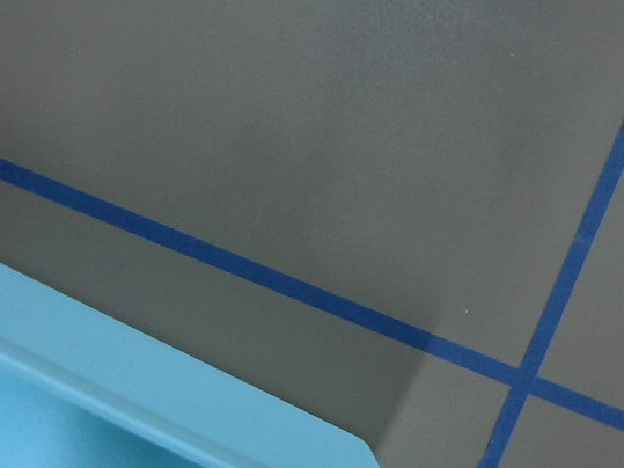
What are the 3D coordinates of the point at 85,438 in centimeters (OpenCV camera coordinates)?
(-11.3, 10.2, 27.1)

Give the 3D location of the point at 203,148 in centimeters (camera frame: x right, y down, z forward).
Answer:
(-5.4, -4.3, 26.6)

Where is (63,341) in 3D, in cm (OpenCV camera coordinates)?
(-9.5, 4.1, 20.8)

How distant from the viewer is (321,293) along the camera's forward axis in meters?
0.270

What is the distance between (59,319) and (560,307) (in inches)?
9.37

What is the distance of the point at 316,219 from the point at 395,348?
0.076 metres

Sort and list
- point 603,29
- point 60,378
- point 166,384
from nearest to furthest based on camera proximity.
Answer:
1. point 60,378
2. point 166,384
3. point 603,29

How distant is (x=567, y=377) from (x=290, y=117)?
0.194m

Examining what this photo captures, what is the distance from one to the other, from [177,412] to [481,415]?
0.159m

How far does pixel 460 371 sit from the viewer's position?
10.73 inches

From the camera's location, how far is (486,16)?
263 millimetres

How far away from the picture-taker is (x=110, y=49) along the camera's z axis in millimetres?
264

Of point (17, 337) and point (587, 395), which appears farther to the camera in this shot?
point (587, 395)

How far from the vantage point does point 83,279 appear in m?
0.270

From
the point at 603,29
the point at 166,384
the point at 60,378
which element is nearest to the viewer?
the point at 60,378

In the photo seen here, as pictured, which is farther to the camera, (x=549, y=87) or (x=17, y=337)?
(x=549, y=87)

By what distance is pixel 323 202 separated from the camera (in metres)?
0.268

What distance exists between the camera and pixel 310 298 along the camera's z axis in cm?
27.0

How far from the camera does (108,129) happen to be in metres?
0.266

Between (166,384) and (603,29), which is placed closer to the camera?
(166,384)

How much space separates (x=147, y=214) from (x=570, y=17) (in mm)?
234

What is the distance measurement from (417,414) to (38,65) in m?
0.258

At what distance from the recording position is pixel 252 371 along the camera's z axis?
272 mm
